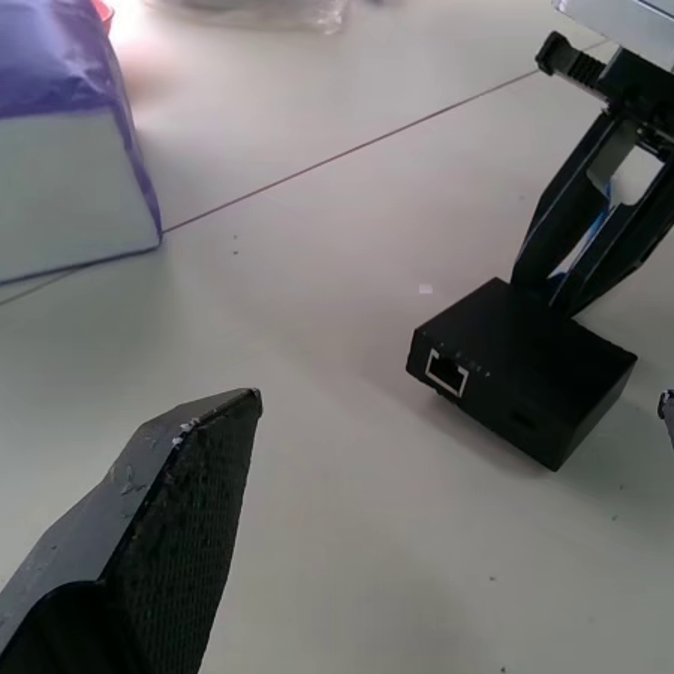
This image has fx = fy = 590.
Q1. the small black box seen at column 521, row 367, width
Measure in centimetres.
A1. roughly 6 cm

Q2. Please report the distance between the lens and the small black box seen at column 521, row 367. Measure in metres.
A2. roughly 0.17 m

